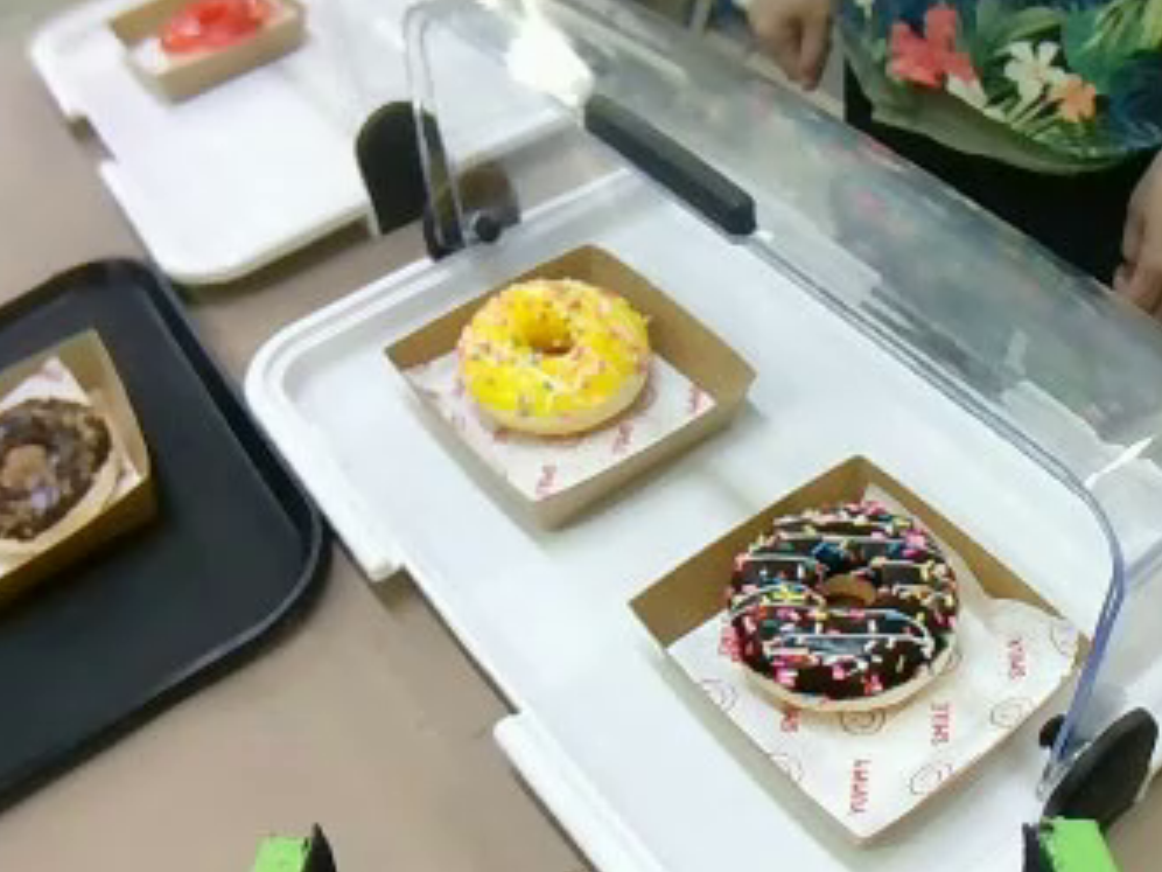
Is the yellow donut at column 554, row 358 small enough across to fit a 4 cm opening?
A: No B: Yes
A
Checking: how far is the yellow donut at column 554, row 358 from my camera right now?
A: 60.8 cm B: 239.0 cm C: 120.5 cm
A
